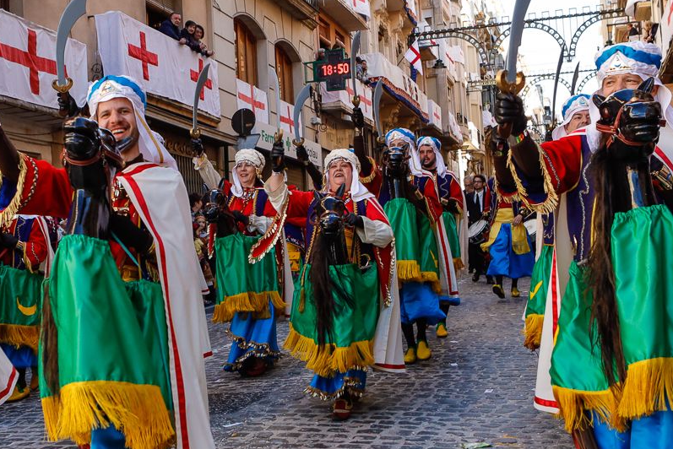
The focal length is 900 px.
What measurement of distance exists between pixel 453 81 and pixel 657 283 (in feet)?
165

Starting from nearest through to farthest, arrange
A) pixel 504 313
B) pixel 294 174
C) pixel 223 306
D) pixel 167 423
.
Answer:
pixel 167 423, pixel 223 306, pixel 504 313, pixel 294 174

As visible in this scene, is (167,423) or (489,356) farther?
(489,356)

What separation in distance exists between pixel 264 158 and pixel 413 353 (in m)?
2.52

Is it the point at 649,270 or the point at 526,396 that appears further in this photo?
the point at 526,396

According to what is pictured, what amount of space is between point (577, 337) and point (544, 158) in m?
0.76

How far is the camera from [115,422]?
3.17 meters

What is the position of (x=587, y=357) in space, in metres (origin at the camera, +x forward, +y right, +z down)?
(3.73, 1.02, 0.55)

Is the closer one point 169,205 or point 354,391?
point 169,205

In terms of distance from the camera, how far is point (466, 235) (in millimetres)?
14091

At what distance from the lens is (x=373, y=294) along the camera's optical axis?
20.9ft

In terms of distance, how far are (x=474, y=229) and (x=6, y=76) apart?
784 cm

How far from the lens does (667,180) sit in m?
3.75

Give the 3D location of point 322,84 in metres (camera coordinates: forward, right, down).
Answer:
(26.14, -0.41, -4.06)

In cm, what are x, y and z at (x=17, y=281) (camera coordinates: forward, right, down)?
(755, -274, 49)

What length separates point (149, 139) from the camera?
3.75 meters

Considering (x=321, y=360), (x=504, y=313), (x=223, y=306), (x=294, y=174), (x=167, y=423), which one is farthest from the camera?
(x=294, y=174)

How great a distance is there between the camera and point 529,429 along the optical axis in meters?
5.47

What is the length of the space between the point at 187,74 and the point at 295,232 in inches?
365

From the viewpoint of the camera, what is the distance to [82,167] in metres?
3.29

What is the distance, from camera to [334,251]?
6273 millimetres

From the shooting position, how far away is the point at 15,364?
25.3 feet

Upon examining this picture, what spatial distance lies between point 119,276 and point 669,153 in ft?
7.46
